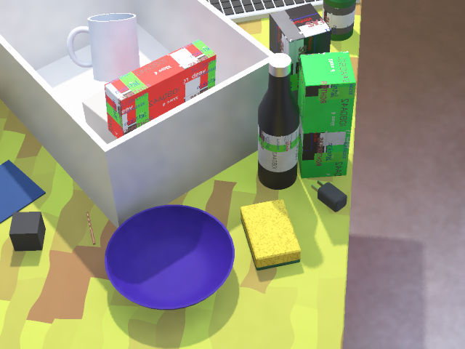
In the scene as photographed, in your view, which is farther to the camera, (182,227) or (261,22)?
(261,22)

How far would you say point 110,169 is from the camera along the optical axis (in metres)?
1.20

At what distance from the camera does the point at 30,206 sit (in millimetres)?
1338

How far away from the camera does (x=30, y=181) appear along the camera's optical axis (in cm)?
136.7

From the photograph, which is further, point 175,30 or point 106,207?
point 175,30

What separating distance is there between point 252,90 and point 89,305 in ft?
1.27

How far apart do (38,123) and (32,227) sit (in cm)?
19.8

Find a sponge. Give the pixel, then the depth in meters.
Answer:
(270, 235), 1.253 meters

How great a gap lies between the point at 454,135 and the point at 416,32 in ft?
1.44

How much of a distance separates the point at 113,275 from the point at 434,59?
163.9 cm

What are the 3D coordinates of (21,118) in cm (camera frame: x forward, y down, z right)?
(144.6, -9.2, -34.4)

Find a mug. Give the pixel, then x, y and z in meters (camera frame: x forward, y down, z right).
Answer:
[109, 46], at (1.373, -0.199, -0.191)

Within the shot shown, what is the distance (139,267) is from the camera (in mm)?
1251

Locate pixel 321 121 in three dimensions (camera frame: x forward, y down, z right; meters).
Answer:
(1.273, -0.076, 0.128)

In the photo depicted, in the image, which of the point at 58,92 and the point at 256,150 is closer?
the point at 256,150

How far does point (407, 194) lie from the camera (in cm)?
224.1

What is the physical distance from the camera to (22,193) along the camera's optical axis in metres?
1.35

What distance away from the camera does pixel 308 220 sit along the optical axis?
1.31 metres

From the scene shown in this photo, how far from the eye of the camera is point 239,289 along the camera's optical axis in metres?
1.23
